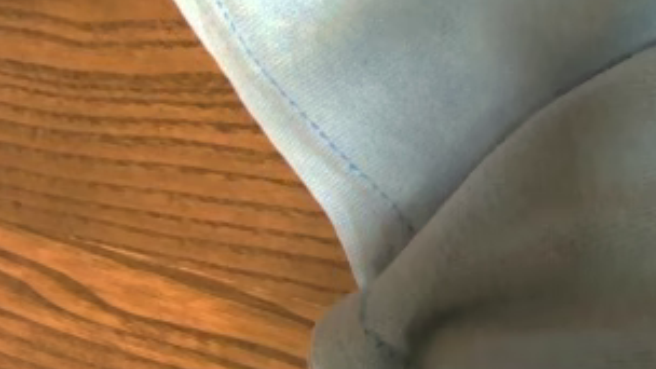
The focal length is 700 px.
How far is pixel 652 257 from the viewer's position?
0.108m

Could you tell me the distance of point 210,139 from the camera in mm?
154

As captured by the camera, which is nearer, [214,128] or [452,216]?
[452,216]

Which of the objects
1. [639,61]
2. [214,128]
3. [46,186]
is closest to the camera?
[639,61]

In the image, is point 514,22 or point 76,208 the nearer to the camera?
point 514,22

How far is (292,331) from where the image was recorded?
154 millimetres

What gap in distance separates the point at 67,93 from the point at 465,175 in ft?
0.306

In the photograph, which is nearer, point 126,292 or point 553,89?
point 553,89

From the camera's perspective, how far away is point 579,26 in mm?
117

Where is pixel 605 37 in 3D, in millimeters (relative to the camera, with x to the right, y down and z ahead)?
(48, -25, 115)

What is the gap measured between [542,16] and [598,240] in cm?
4.1

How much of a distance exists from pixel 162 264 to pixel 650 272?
10.5cm

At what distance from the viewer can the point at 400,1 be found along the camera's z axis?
12.9 centimetres

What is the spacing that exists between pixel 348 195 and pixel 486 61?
0.037 metres

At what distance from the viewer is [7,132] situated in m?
0.177

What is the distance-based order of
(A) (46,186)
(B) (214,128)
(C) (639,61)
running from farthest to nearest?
(A) (46,186)
(B) (214,128)
(C) (639,61)

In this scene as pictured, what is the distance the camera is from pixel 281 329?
155 mm

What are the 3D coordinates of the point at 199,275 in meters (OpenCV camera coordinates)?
(-0.027, 0.020, 0.161)

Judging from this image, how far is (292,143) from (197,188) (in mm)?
28

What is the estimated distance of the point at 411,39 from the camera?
130mm

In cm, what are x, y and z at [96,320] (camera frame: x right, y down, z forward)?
(-5.4, 3.2, 17.6)

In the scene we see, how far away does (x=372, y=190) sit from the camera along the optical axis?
0.447 ft
